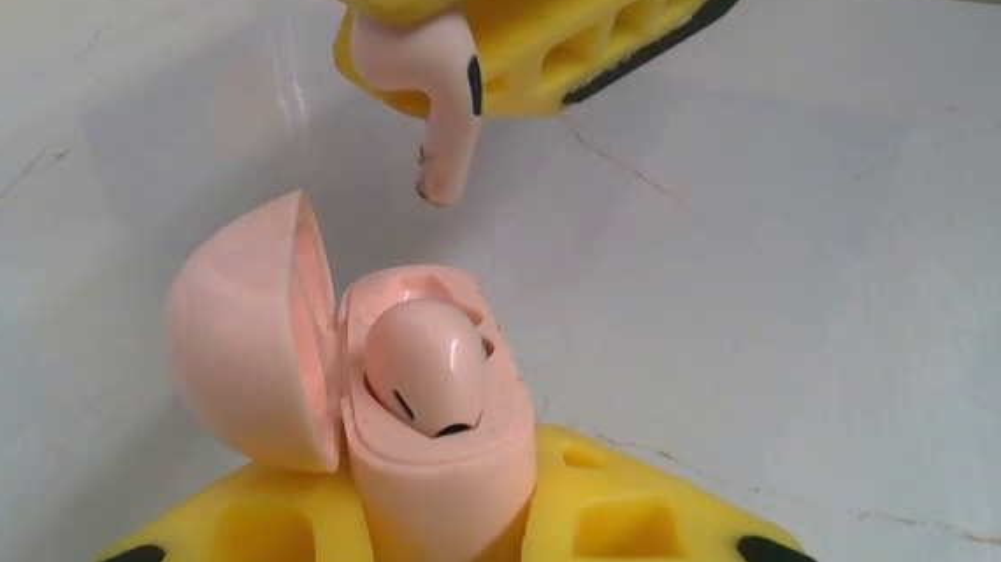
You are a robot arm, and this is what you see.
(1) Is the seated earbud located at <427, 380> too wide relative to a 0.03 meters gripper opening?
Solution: No
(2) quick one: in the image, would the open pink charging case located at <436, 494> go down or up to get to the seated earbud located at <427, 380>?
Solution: up
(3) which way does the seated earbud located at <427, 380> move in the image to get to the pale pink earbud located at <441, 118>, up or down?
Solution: up
